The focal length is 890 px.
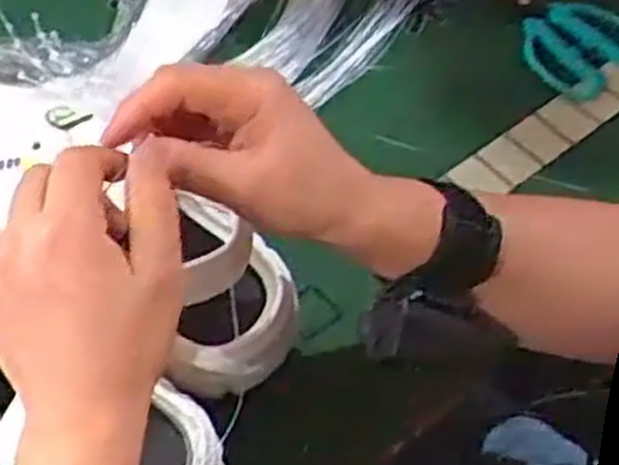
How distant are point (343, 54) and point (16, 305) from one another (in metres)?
0.411

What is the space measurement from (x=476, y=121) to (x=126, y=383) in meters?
0.395

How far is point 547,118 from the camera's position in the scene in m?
0.663

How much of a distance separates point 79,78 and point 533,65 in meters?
0.343

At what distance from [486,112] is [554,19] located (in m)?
0.105

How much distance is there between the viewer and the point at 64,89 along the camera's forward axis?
616 mm

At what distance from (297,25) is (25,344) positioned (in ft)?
1.383

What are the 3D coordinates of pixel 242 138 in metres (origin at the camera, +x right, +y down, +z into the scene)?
(-0.030, -0.042, 0.395)

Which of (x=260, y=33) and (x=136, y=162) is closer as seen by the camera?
(x=136, y=162)

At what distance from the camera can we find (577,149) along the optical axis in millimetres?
645

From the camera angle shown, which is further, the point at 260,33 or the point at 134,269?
the point at 260,33

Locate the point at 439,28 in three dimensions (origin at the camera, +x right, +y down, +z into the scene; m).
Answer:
(0.104, -0.164, 0.712)

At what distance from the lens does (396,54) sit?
27.54 inches

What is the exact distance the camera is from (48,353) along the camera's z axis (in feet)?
1.118

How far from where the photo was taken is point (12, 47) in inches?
25.73

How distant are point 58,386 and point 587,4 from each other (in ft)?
1.752

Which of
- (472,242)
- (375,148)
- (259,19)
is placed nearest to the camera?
(472,242)

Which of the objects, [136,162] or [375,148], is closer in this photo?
[136,162]

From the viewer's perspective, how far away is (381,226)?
429 millimetres

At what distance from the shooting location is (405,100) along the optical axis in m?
0.668

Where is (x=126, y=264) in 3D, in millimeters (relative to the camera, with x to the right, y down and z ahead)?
(-73, 13, 352)

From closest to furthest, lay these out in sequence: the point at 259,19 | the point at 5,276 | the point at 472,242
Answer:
the point at 5,276 → the point at 472,242 → the point at 259,19

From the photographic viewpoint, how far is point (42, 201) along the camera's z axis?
0.360 metres
